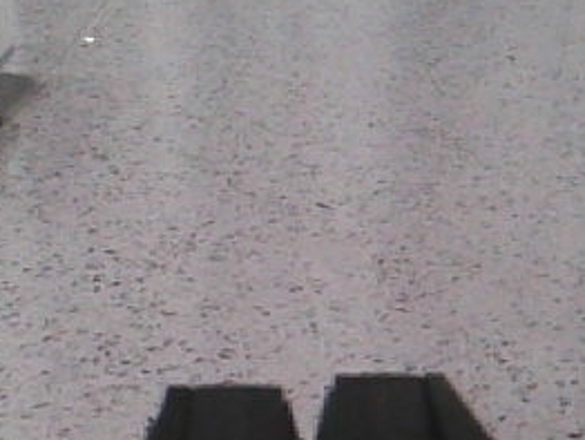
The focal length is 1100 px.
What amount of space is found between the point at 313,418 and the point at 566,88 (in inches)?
9.86

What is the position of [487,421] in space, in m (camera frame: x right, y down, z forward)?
(0.048, 0.049, 0.275)

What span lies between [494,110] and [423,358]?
0.595 feet

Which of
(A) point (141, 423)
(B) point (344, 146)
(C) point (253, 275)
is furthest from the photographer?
(B) point (344, 146)

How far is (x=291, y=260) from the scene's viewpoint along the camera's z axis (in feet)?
1.123

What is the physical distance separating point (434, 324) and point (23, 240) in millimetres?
133

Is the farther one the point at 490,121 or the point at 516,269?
the point at 490,121

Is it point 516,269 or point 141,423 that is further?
point 516,269

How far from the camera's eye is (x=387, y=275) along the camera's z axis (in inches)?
13.20

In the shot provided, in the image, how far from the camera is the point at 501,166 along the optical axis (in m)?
0.405

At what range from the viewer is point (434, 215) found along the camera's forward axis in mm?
369

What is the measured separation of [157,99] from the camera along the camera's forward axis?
45.5cm

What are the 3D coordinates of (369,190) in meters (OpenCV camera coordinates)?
(0.027, -0.010, 0.385)

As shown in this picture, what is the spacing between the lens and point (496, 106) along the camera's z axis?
1.490 ft

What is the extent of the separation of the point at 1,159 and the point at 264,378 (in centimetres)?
16.0

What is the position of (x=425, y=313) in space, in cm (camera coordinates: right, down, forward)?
(3.8, 2.7, 31.7)

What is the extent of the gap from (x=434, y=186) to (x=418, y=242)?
0.136ft

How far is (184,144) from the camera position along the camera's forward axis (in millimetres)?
415

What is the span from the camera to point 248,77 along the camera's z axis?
1.577 ft

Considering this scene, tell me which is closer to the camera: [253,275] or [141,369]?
[141,369]

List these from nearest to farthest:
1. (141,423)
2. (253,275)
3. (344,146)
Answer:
(141,423)
(253,275)
(344,146)

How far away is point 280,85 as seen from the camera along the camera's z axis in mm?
470

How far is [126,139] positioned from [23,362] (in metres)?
0.143
